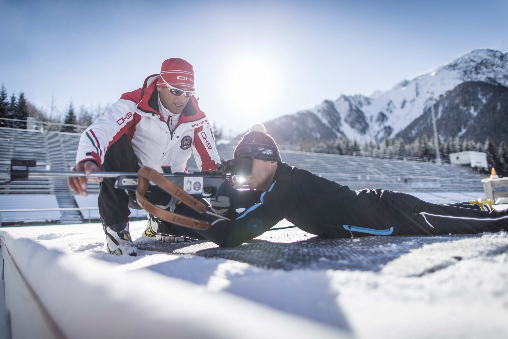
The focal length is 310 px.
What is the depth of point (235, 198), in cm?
128.9
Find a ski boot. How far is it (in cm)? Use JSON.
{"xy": [119, 239], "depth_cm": 118.5}
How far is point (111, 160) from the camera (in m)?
1.308
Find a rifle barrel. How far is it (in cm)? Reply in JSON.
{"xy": [76, 173], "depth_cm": 102.2}
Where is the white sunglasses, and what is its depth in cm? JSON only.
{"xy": [177, 90], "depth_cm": 155.0}
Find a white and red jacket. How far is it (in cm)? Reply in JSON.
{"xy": [151, 132], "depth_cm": 158.2}
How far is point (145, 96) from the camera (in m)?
1.526
